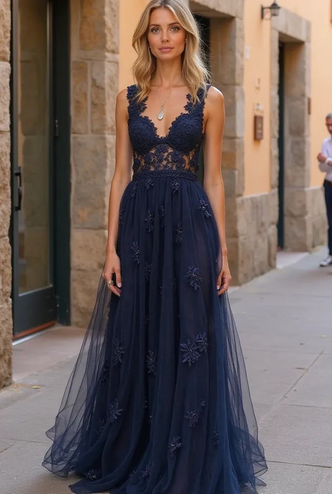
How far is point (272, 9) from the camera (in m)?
10.758
